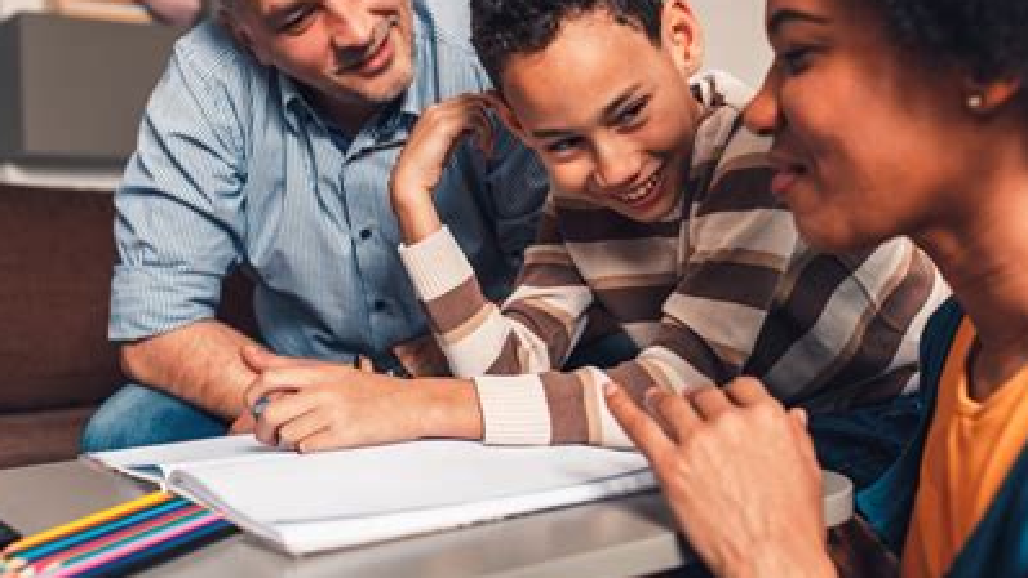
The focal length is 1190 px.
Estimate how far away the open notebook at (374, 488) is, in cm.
76.5
